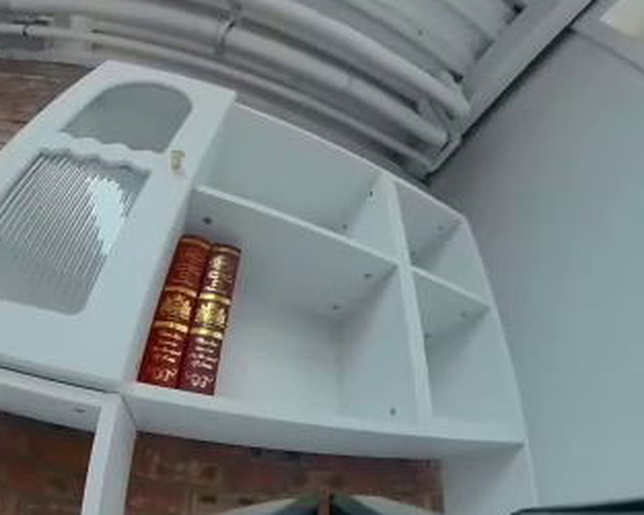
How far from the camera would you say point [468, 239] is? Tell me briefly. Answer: 844 mm from the camera.
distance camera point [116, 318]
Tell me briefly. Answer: Somewhere near 278 mm.
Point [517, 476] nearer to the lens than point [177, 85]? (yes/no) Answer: Yes.
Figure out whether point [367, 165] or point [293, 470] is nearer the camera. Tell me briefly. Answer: Point [293, 470], I think.
